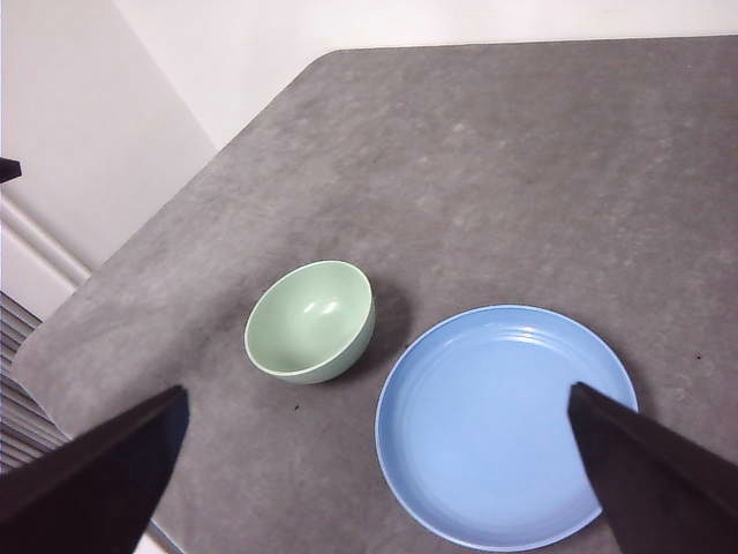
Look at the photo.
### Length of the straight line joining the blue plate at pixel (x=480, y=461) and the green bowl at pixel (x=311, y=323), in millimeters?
around 231 millimeters

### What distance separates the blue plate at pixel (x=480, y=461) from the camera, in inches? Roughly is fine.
around 16 inches

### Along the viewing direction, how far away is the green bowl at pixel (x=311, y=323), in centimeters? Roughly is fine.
around 55 centimeters

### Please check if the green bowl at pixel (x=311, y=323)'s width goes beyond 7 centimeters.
yes

